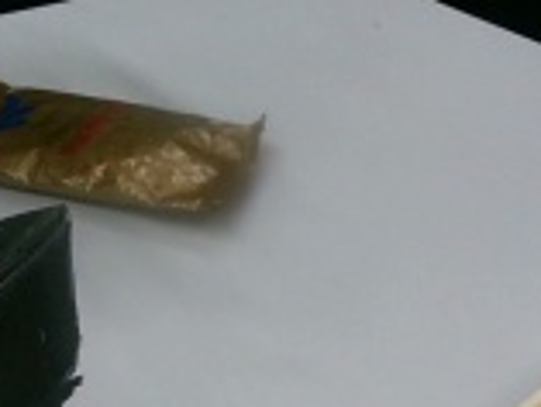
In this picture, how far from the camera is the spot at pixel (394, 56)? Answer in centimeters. 55.9
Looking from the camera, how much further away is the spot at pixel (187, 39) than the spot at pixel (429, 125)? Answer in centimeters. 9.9
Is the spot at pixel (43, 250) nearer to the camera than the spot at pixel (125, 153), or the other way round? spot at pixel (43, 250)
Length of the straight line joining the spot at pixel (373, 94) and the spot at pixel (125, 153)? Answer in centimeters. 19.4
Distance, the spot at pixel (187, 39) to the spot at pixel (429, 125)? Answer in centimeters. 20.5
